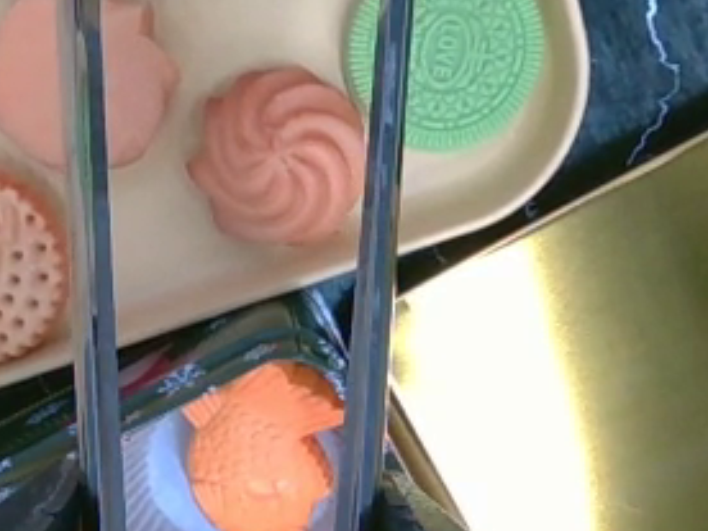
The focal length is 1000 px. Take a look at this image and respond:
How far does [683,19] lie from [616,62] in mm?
18

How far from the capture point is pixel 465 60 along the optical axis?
236 millimetres

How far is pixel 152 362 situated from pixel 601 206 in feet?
0.383

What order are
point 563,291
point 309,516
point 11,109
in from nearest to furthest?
point 11,109, point 309,516, point 563,291

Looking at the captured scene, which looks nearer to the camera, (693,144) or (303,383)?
(303,383)

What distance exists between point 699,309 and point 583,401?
0.122ft

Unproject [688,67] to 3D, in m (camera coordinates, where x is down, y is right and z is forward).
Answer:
(-0.046, 0.079, 0.254)

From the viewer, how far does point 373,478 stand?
130mm

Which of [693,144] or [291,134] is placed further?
[693,144]

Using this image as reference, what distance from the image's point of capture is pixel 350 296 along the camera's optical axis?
25.2 centimetres

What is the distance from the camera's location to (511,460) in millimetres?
270

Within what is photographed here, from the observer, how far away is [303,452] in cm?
23.0

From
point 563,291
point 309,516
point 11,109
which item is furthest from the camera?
point 563,291

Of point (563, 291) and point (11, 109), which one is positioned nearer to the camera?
point (11, 109)

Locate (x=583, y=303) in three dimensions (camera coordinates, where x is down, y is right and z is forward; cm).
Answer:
(1.1, 5.8, 26.3)

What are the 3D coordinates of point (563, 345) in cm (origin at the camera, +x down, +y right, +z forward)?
(2.1, 5.3, 26.5)

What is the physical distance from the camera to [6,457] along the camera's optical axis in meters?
0.212

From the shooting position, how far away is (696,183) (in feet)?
0.850

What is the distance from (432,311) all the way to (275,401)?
2.14 inches

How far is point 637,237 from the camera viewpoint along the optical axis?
10.25 inches

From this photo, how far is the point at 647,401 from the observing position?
0.891 ft

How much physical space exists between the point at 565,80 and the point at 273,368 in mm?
93

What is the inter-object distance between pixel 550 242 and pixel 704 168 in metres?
0.041
